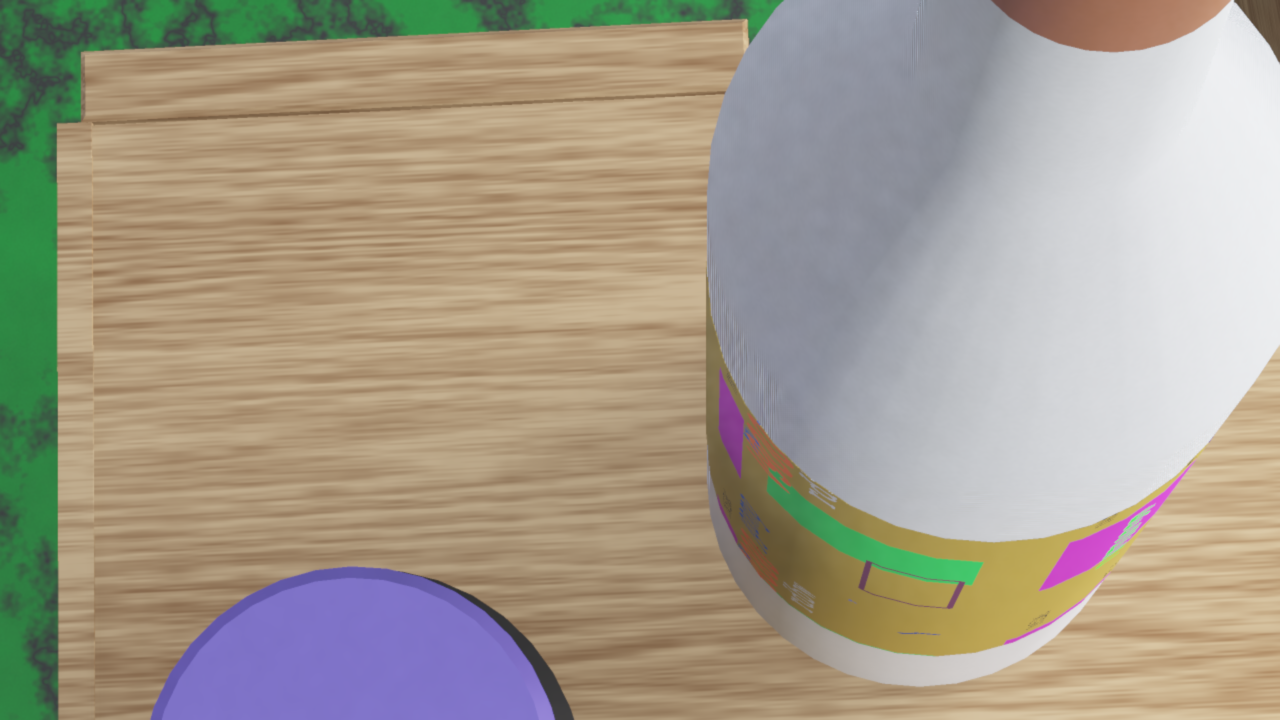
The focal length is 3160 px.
Seen from the camera, of pixel column 1072, row 0 and pixel column 396, row 502 the further one is pixel column 396, row 502.
The vector from pixel column 416, row 618 to pixel column 746, row 177 has a length of 10.1 cm.
Pixel column 133, row 595 is at a depth of 57.4 cm.
The distance from pixel column 725, row 471 to pixel column 396, row 502 is 10.0 cm.
